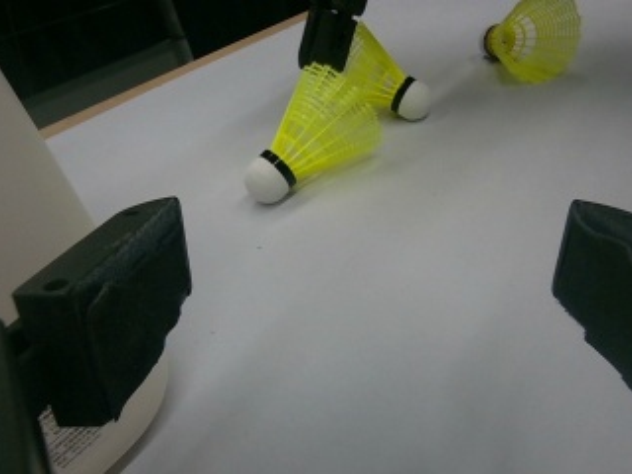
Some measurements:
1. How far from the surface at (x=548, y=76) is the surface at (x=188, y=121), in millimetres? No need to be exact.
295 millimetres
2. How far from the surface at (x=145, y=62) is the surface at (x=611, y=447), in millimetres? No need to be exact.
1949 millimetres
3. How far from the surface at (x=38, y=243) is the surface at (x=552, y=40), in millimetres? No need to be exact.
356 millimetres
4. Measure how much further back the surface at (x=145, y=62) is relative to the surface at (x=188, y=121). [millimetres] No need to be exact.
1370 millimetres
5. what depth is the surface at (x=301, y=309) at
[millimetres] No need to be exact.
187 millimetres
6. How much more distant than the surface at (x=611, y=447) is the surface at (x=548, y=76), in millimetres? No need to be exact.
198 millimetres
